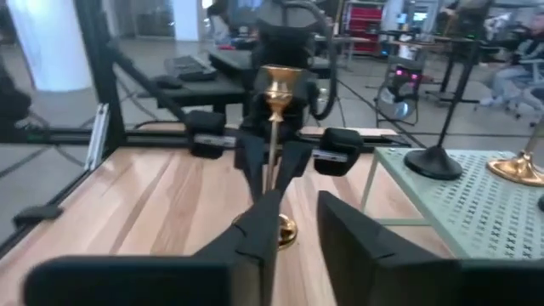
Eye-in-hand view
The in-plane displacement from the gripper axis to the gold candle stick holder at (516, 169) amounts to 294 mm to the right and 82 mm down.
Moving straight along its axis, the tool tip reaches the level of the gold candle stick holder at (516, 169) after 219 mm.
